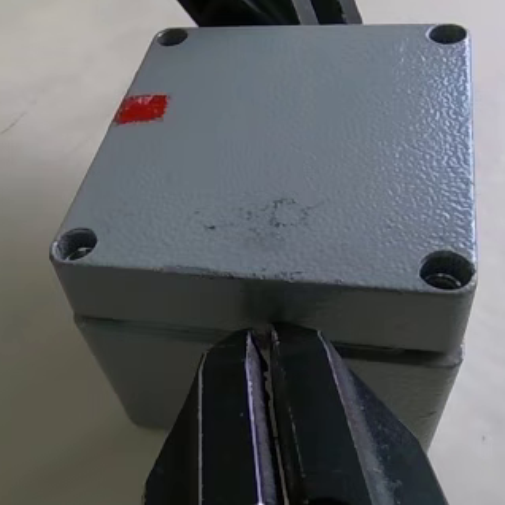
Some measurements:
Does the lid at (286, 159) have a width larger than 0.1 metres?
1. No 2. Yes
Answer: 1.
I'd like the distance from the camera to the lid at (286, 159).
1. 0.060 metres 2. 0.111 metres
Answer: 2.
